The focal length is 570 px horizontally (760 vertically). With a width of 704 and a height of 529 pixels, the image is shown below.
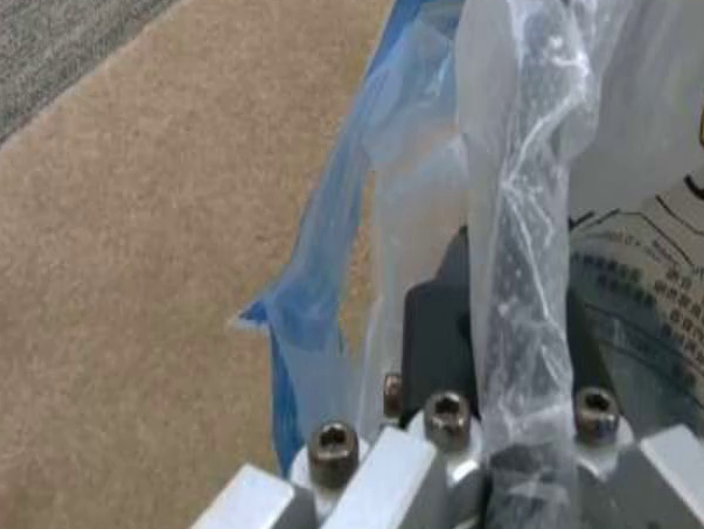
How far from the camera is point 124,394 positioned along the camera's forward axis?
1.404 feet

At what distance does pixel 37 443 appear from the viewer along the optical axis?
42.1 centimetres

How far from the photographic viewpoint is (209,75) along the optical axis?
494 millimetres

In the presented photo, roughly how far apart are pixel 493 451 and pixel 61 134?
0.46m

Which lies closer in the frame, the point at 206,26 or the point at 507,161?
the point at 507,161

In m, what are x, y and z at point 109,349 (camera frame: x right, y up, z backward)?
(-0.174, -0.047, -0.436)

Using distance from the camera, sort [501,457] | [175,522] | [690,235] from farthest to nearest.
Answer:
1. [175,522]
2. [690,235]
3. [501,457]

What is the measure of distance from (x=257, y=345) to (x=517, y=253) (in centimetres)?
34.3

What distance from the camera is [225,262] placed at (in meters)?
0.45

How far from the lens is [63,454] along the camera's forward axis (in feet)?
1.37

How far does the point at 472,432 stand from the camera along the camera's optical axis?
10.3 centimetres

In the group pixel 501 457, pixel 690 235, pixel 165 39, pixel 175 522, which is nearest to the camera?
pixel 501 457

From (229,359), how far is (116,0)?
27.2 cm

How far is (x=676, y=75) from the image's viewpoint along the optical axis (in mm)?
194

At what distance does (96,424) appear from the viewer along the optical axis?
423 millimetres

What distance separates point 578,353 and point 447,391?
28 millimetres

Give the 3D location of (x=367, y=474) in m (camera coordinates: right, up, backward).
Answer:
(0.003, -0.024, -0.086)

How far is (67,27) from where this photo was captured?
1.713ft

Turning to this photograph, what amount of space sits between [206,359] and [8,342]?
0.453ft

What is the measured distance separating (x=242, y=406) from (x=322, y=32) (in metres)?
0.26

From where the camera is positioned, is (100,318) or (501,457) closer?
(501,457)

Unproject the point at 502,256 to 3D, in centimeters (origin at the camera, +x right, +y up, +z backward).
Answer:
(3.0, 0.1, -10.9)

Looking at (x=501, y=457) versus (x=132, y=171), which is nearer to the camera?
(x=501, y=457)
